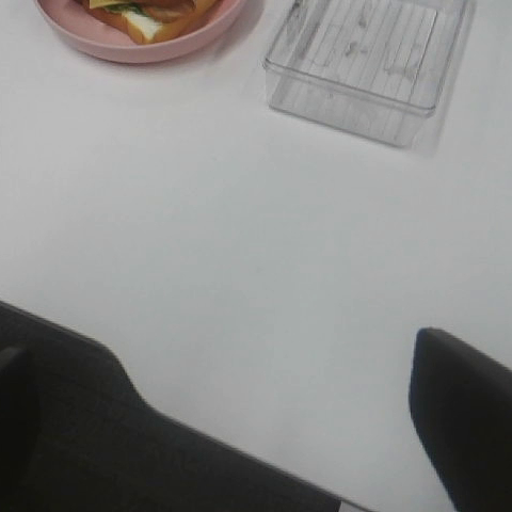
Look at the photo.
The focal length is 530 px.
What movement along the gripper's own three axes takes its tips to the plate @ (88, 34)?
10.5 centimeters to the left, 7.0 centimeters up, 41.7 centimeters forward
